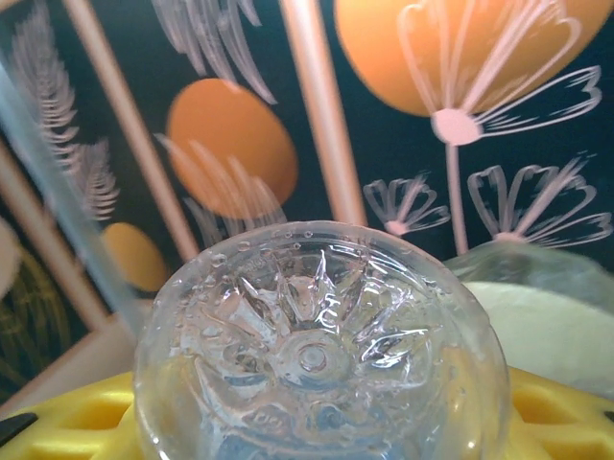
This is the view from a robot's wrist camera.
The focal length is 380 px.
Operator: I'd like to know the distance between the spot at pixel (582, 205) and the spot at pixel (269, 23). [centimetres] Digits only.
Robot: 43.5
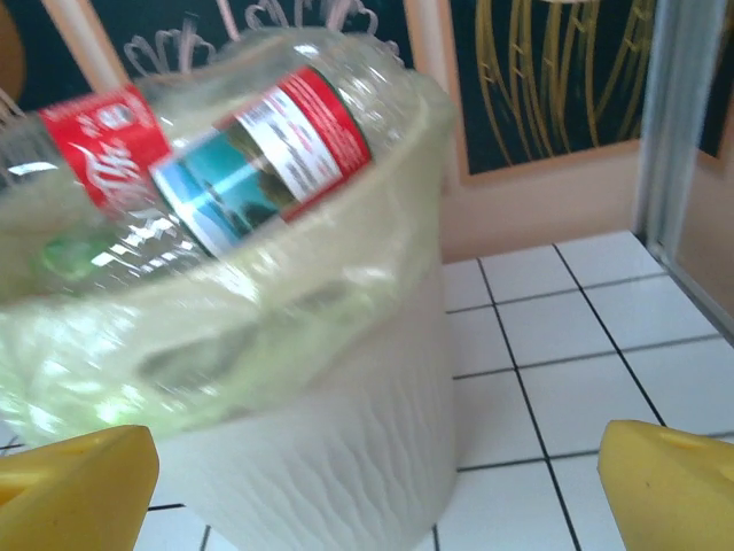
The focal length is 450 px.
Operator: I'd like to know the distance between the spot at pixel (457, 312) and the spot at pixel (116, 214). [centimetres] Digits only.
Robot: 40.2
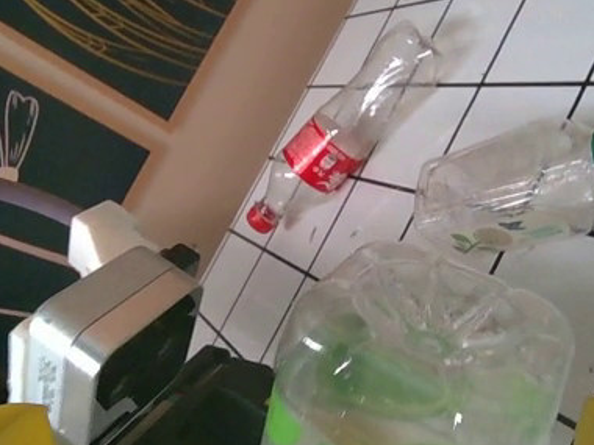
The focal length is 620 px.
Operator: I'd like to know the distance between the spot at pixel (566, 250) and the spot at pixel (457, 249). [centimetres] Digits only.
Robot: 6.4
